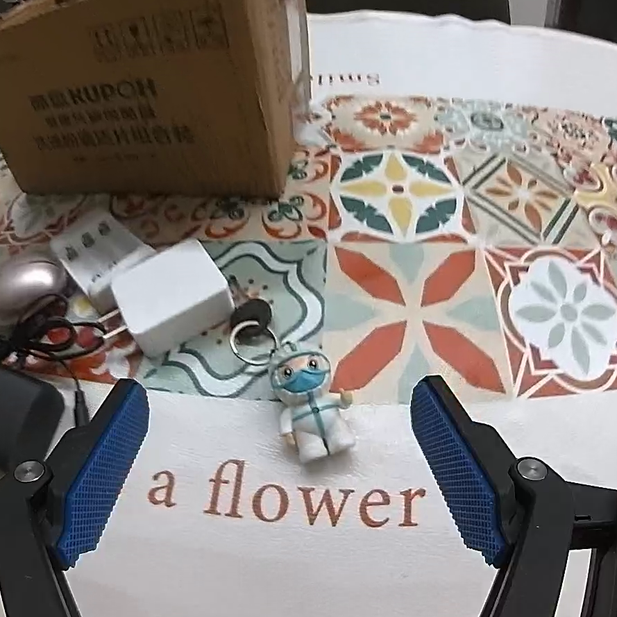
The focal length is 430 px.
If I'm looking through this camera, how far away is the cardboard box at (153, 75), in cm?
21 cm
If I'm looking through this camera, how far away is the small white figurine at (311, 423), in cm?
16 cm
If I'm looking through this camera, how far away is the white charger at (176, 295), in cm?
20 cm
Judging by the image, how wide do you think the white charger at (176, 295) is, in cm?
5 cm
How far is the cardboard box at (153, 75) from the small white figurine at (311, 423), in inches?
8 in
